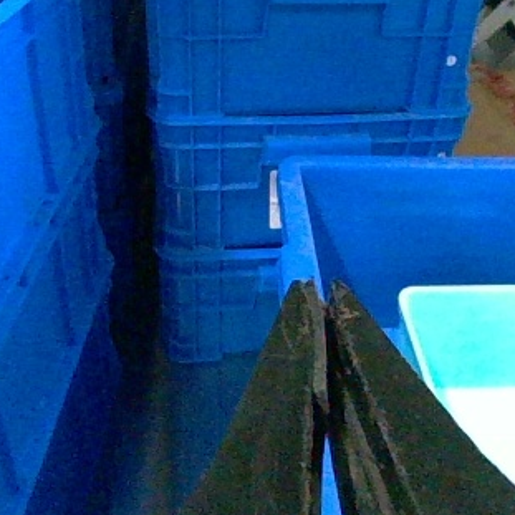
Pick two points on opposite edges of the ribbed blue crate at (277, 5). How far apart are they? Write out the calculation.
True size ≈ 29.9 cm
Endpoints: (148, 2), (479, 11)
Size in the image = sqrt((479 - 148)^2 + (11 - 2)^2) = 331 px
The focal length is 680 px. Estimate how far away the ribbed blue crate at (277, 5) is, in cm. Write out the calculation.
Depth = focal length * true size / size in the image = 680 * 29.9 / 331 = 61.4 cm
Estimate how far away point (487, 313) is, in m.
0.495
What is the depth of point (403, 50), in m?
0.621
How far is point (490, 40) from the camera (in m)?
1.084
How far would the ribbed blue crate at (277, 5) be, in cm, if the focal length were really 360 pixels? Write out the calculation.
Depth = focal length * true size / size in the image = 360 * 29.9 / 331 = 32.5 cm
